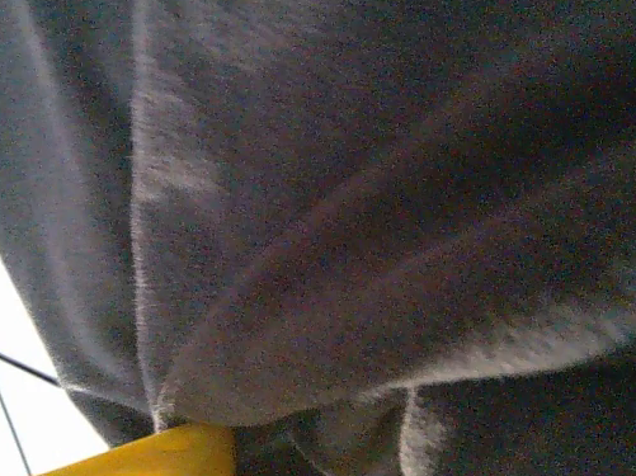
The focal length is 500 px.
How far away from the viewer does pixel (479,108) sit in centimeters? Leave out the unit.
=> 6.5
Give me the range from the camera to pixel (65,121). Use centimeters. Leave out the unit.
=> 10.4
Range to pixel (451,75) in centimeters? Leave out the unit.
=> 6.8
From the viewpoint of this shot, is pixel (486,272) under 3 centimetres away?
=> no
